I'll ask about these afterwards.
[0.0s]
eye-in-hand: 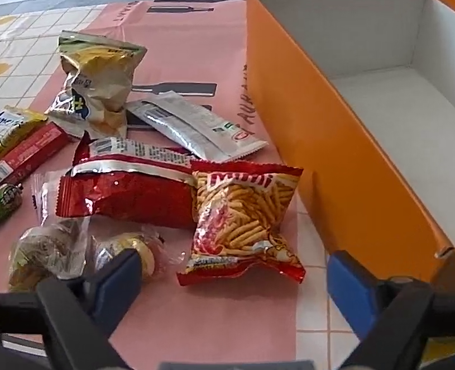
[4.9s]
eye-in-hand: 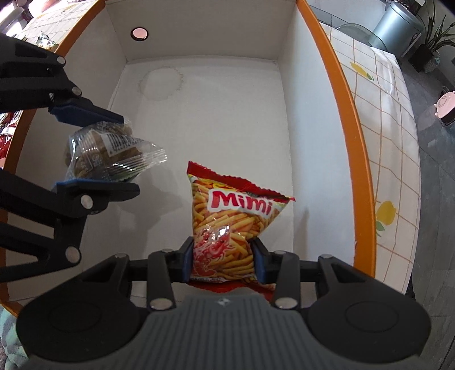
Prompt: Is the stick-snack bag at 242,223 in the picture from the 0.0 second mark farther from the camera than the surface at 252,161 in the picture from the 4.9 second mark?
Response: Yes

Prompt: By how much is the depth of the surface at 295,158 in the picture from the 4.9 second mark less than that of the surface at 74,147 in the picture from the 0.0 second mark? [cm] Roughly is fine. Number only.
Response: 19

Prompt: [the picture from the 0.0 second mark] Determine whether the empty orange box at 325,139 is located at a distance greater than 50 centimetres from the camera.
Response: No

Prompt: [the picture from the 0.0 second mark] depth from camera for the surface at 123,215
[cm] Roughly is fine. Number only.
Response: 29

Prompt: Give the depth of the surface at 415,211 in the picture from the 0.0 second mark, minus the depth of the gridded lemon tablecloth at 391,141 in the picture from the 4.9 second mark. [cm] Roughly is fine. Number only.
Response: -5

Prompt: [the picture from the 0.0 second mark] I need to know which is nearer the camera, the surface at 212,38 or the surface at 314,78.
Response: surface at 314,78

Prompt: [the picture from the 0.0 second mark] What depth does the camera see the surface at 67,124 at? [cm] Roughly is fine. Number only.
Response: 40

